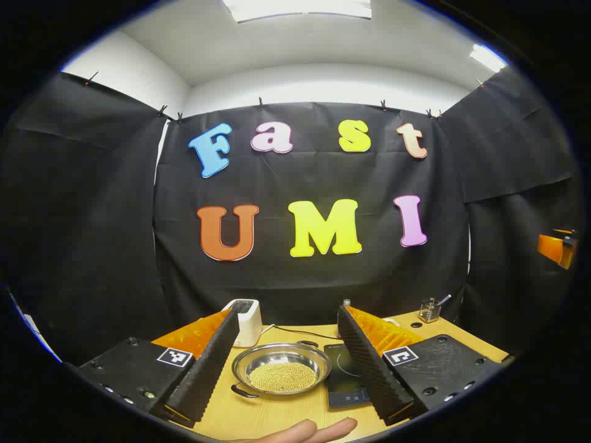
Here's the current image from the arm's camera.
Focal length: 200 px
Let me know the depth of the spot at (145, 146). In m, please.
The depth is 0.771 metres.
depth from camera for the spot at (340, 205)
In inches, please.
Looks like 37.0 inches.
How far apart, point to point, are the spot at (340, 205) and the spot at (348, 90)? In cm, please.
About 103.6 centimetres, straight-line.
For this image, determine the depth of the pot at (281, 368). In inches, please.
Estimated at 14.9 inches.
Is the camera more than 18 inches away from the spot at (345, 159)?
Yes
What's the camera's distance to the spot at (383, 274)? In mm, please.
I'd say 867 millimetres.
